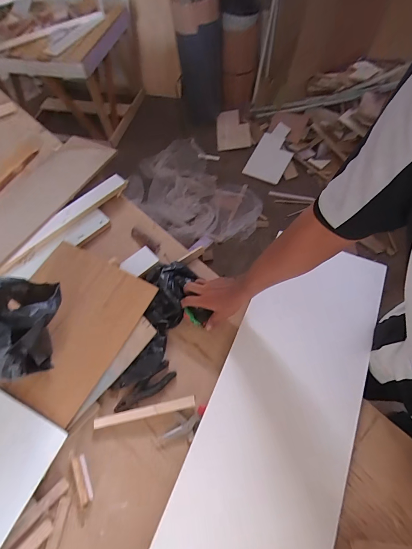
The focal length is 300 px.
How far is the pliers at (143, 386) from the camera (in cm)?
65.2
